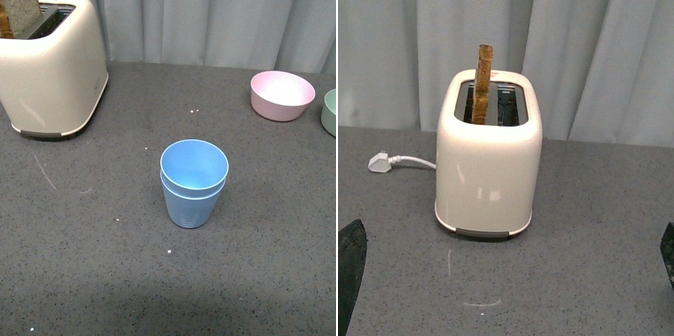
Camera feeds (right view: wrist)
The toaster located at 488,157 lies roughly 30.4 centimeters from the fingertips.
